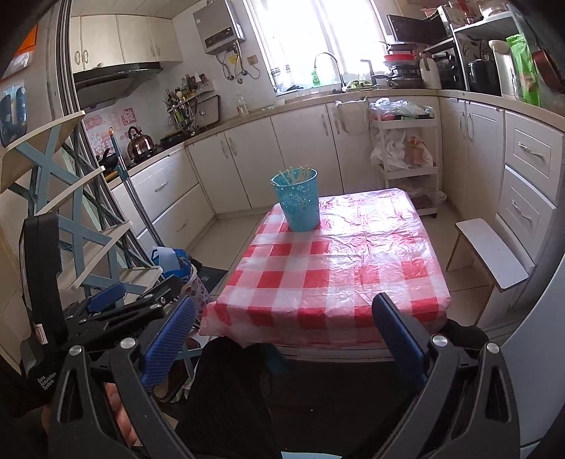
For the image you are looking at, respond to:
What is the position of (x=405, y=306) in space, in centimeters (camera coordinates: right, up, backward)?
(22.1, -12.8, -33.8)

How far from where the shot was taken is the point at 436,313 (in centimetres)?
30.6

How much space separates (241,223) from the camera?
1735 mm

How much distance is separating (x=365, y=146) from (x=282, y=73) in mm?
1063

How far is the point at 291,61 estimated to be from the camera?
1.439m

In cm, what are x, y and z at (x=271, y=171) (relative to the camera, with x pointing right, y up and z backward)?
(-9.5, 46.4, -151.7)

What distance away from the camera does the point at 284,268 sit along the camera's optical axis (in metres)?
0.532

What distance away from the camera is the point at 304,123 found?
4.092ft

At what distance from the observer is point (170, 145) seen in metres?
1.634

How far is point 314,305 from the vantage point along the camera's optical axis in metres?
0.411

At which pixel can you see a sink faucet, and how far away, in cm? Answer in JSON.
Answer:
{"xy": [342, 81], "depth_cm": 132.4}

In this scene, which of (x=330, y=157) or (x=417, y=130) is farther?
(x=330, y=157)

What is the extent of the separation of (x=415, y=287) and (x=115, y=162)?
1.682 metres

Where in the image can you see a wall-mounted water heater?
(220, 30)

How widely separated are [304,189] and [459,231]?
0.657 metres

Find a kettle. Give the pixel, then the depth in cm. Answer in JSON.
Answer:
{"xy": [139, 144], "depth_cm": 132.8}

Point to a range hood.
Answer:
(117,74)

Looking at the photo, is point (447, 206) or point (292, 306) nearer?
point (292, 306)

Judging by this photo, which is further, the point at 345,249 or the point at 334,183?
the point at 334,183

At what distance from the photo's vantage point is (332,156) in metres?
1.334

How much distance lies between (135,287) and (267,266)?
356 mm
